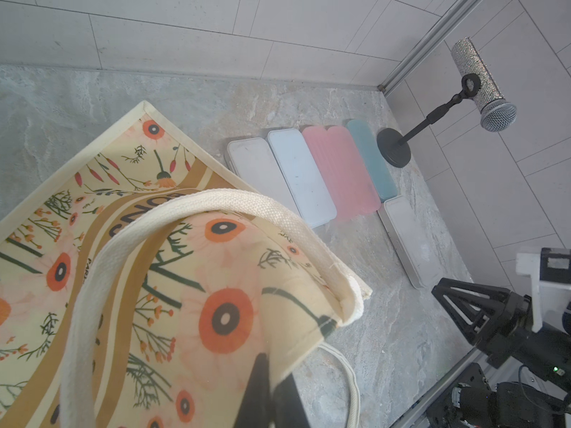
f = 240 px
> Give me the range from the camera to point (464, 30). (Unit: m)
Approx. 0.66 metres
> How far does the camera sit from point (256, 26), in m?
Approx. 0.47 metres
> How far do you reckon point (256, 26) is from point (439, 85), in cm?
Approx. 55 centimetres
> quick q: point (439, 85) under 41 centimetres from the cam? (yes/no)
No
